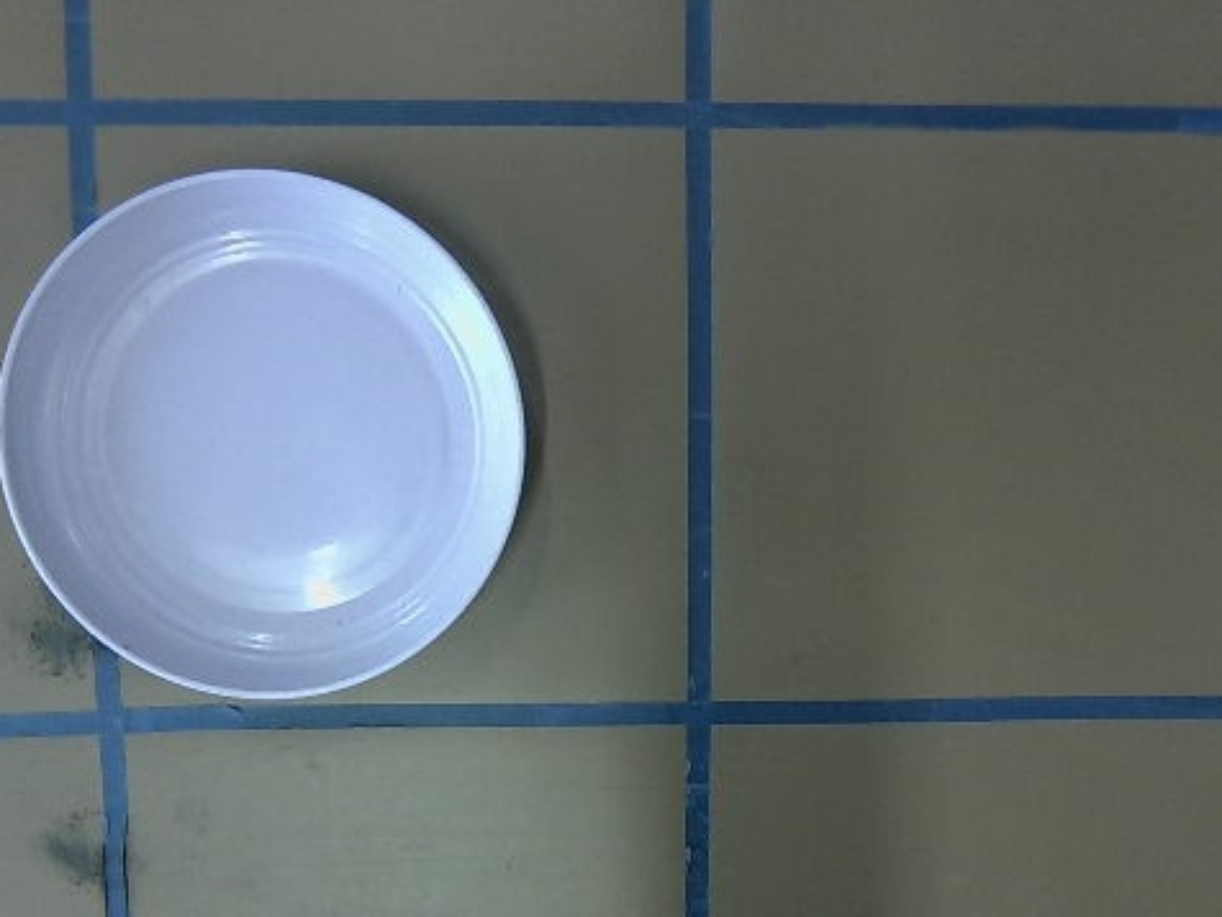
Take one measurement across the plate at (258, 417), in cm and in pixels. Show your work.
Actual size ≈ 19.9 cm
Edges: (259, 170), (259, 697)
Size in pixels = 697 - 170 = 527 px
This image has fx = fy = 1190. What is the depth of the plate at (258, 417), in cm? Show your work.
Depth = focal length · actual size / size in pixels = 1190 · 19.9 / 527 = 44.9 cm
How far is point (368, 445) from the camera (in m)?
0.47
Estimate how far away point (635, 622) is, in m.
0.49
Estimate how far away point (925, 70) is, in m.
0.47
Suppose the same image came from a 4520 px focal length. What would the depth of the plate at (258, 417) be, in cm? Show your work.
Depth = focal length · actual size / size in pixels = 4520 · 19.9 / 527 = 170.7 cm
